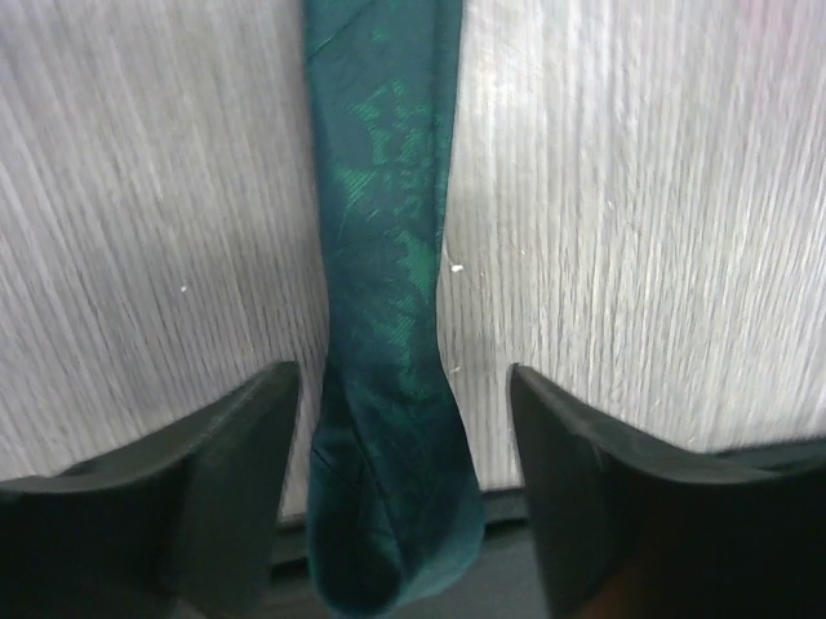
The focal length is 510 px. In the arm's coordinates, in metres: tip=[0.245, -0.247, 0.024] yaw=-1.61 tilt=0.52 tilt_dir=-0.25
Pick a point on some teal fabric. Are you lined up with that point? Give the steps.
Teal fabric: pixel (394, 510)
Spot straight below the gripper: (402, 374)
Gap right in the image: about -0.005 m
Gap up in the image: about -0.028 m
Image right, in the arm's axes = (cos(yaw), sin(yaw)) = (cos(-1.61), sin(-1.61)) = (-0.039, -0.999)
Image up, in the arm's axes = (-sin(yaw), cos(yaw)) = (0.999, -0.039)
Move = gap right * image right + gap up * image up = -0.005 * (-0.039, -0.999) + (-0.028) * (0.999, -0.039) = (-0.028, 0.006) m
Goal = tip + move = (0.245, -0.247) + (-0.028, 0.006) = (0.217, -0.241) m
Distance to move = sqrt((-0.028)^2 + 0.006^2) = 0.029 m
Lined up (within 0.02 m)? 0.029 >= 0.02, so no
